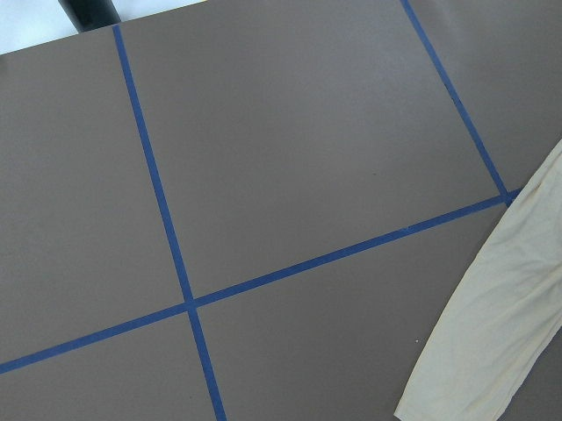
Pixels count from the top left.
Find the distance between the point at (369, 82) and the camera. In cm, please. 54.4 cm
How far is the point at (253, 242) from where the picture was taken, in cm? 47.9 cm
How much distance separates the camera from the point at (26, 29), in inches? 23.6 in
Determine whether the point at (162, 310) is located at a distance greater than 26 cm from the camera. Yep
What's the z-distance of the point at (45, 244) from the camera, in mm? 474 mm
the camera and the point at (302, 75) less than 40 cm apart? Nope
